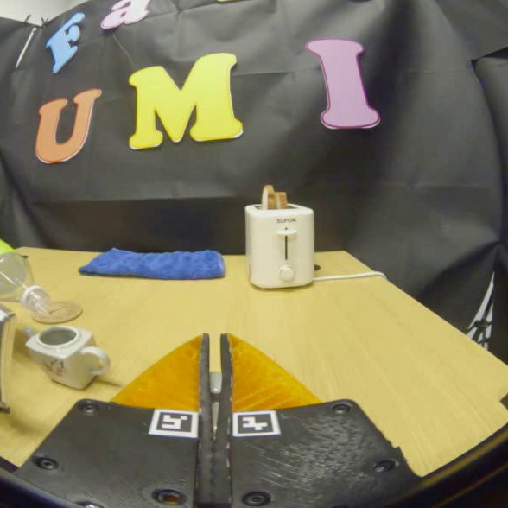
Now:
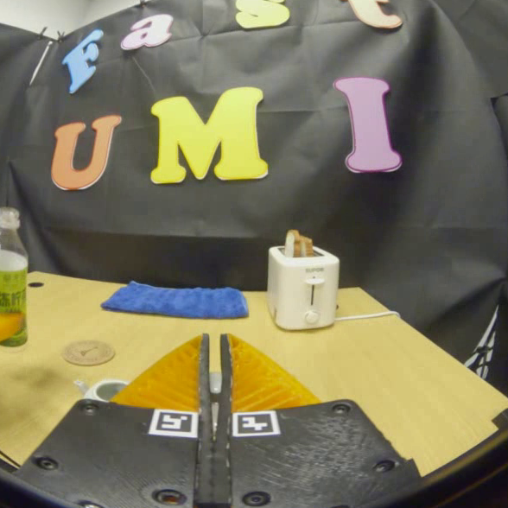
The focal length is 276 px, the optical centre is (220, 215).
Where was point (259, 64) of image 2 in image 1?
[234, 32]
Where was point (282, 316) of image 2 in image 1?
[257, 273]
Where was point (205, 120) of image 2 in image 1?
[180, 86]
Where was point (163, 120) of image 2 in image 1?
[140, 89]
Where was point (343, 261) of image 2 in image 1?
[320, 216]
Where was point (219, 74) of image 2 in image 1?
[194, 44]
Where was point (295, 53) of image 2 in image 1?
[270, 21]
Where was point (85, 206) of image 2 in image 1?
[68, 177]
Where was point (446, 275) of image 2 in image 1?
[435, 236]
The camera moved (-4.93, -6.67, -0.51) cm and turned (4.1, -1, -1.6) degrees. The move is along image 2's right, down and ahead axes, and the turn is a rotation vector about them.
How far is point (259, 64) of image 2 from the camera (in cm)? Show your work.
Same point in image 1: (234, 32)
Lens distortion: too large to triangulate
Estimated depth: about 74.4 cm
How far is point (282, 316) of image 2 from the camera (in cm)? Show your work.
Same point in image 1: (257, 273)
Lens distortion: too large to triangulate
Estimated depth: about 51.0 cm
